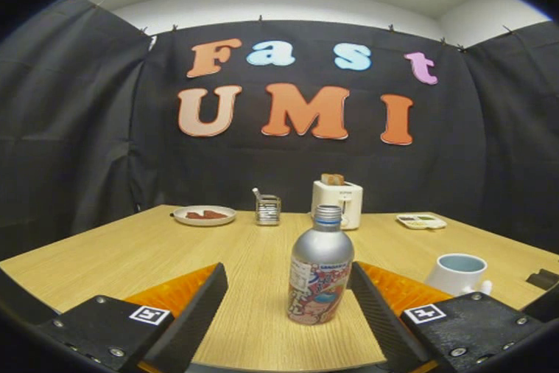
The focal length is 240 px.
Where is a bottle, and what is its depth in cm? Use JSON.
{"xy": [323, 248], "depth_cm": 20.7}
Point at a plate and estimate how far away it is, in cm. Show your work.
Position in the image: (199, 209)
Edges: (172, 215), (236, 215)
Apparent size = 236 - 172 = 64 px
Actual size: about 20.1 cm
Distance = focal length * actual size / apparent size = 240 * 20.1 / 64 = 75.4 cm
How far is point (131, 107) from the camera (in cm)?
88.9
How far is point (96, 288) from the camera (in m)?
0.236
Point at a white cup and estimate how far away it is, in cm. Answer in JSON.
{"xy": [457, 272], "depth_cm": 17.8}
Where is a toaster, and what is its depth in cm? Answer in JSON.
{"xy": [330, 194], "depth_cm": 62.1}
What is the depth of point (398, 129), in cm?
81.3
